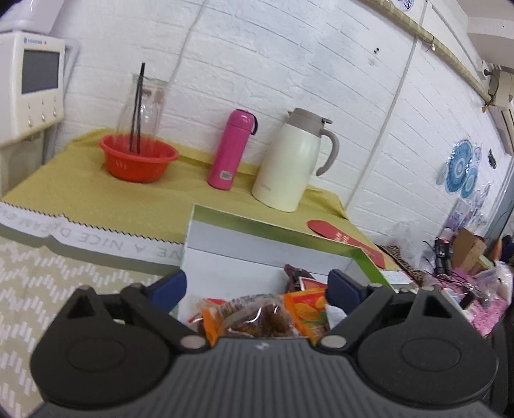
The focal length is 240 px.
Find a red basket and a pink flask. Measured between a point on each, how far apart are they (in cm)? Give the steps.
Red basket: pixel (147, 167), depth ≈ 41.4 cm
Pink flask: pixel (241, 125), depth ≈ 52.9 cm
Gap in the image plane ≈ 20.7 cm
Depth gap = 52.9 − 41.4 = 11.5 cm
Total distance = √(gap in the image plane² + depth gap²) = √(20.7² + 11.5²) = 23.7 cm
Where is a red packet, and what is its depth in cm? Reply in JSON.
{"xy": [323, 228], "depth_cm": 60.1}
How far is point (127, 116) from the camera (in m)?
0.39
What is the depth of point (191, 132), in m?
0.57
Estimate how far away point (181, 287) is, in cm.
12.6
